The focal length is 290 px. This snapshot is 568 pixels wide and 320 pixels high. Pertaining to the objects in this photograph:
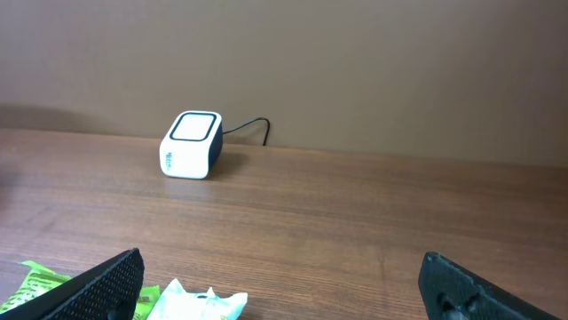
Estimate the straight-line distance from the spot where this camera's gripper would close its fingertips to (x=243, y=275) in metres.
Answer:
0.245

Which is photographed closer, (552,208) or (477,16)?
(552,208)

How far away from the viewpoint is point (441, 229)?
0.385m

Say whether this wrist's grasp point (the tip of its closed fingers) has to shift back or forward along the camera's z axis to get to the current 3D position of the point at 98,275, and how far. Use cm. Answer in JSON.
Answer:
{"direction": "back", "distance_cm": 2.2}

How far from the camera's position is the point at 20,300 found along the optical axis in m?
0.249

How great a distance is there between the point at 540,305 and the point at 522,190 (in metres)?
0.253

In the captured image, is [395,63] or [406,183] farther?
[395,63]

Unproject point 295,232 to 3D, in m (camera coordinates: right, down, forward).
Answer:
(0.019, 0.097, 0.380)

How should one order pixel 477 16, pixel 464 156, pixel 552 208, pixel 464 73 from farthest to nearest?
1. pixel 464 156
2. pixel 464 73
3. pixel 477 16
4. pixel 552 208

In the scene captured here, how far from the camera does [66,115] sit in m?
0.690

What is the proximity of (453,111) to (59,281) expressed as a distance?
25.20 inches

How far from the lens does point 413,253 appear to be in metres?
0.346

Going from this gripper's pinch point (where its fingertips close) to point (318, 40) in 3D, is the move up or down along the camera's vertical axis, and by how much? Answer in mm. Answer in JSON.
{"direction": "up", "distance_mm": 253}

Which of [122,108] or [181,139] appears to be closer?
[181,139]

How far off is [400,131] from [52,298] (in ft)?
1.970

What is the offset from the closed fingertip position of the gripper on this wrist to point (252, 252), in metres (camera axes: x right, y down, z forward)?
(-0.035, 0.078, 0.252)

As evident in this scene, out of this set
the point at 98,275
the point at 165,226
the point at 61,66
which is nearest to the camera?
the point at 98,275

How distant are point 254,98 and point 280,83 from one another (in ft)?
0.213

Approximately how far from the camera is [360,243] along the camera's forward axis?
1.192 ft

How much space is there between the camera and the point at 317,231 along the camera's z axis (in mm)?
382

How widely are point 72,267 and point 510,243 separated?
0.533 m

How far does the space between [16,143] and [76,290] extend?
794 mm

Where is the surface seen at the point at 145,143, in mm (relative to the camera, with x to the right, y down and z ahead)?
(-303, -34, 641)

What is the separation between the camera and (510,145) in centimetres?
55.9

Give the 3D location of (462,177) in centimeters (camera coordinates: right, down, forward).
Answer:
(32.6, 3.3, 51.4)

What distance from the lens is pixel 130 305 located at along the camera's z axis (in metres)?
0.087

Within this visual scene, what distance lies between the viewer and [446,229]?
385 millimetres
